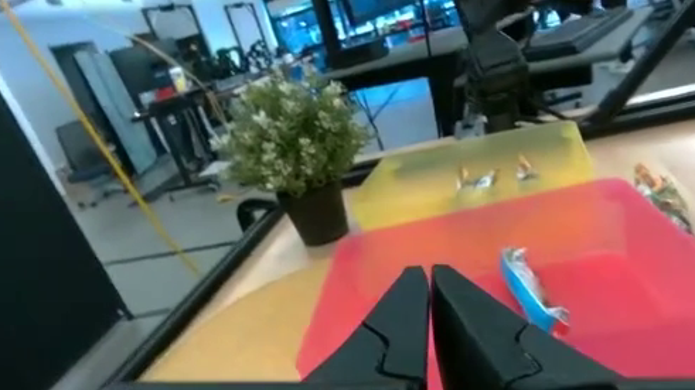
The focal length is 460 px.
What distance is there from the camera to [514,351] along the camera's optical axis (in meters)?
0.064

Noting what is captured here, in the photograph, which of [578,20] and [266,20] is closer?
[578,20]

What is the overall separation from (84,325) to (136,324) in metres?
0.342

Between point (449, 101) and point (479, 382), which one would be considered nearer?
point (479, 382)

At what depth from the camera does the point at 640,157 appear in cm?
56.3

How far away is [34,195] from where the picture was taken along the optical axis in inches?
84.34

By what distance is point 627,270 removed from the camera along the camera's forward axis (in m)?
0.372

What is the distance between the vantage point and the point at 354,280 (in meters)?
0.418

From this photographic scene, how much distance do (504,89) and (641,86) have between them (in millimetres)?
213

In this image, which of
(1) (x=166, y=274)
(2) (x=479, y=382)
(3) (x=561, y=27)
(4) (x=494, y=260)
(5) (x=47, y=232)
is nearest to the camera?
(2) (x=479, y=382)

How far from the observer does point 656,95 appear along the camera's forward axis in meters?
0.713

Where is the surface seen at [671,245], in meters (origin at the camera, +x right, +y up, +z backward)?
(0.231, -0.036, -0.307)

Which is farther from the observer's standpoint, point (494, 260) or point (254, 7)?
point (254, 7)

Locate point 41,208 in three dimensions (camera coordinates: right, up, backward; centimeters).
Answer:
(-138.2, -6.2, -216.8)

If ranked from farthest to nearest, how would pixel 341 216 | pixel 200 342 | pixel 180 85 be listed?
1. pixel 180 85
2. pixel 341 216
3. pixel 200 342

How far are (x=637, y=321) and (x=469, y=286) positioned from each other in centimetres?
30.5

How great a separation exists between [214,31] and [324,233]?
485.6 centimetres

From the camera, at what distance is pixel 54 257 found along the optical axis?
2.187 m

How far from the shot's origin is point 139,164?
467.4 centimetres

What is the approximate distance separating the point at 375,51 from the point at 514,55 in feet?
2.324

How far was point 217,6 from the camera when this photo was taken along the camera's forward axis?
4893mm

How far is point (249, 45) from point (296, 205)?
15.684 feet

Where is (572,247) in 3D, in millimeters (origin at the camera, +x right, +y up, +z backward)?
(205, -48, -401)
